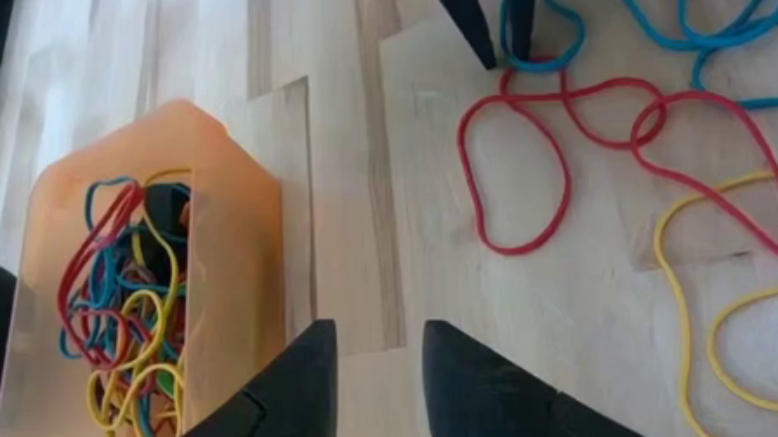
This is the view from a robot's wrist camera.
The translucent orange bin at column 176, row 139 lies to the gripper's left.
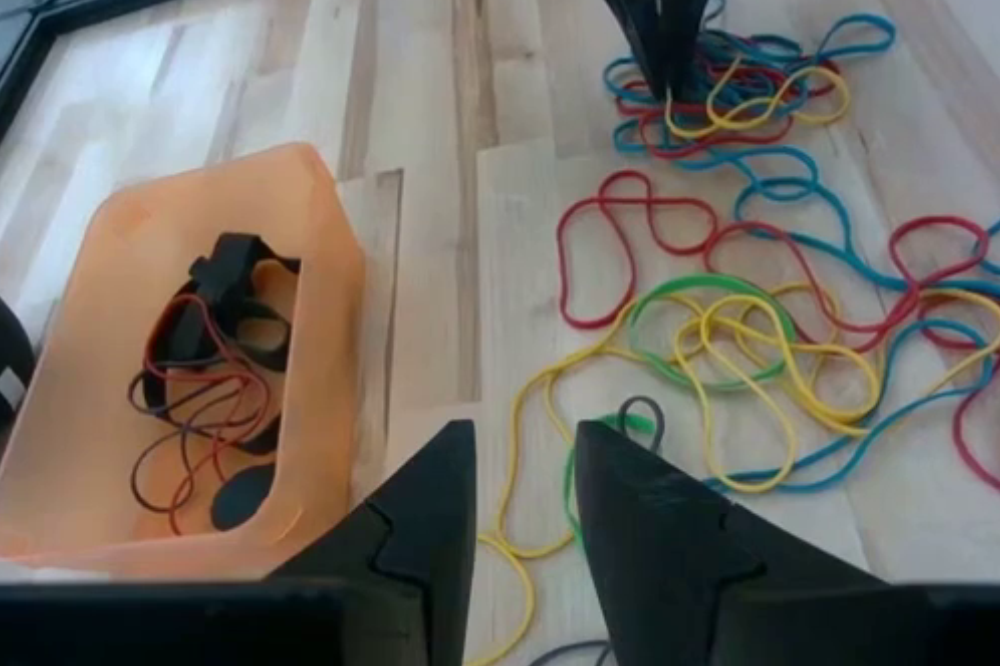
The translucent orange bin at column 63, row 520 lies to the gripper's left.
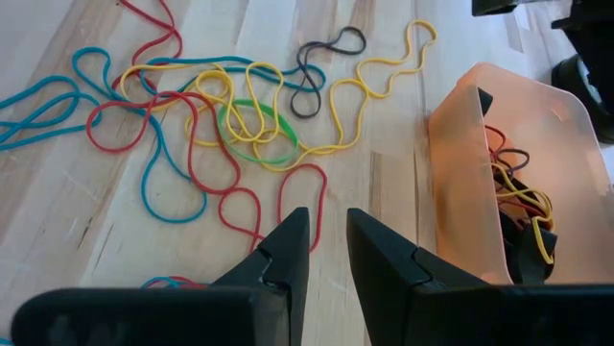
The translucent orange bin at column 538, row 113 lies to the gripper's right.
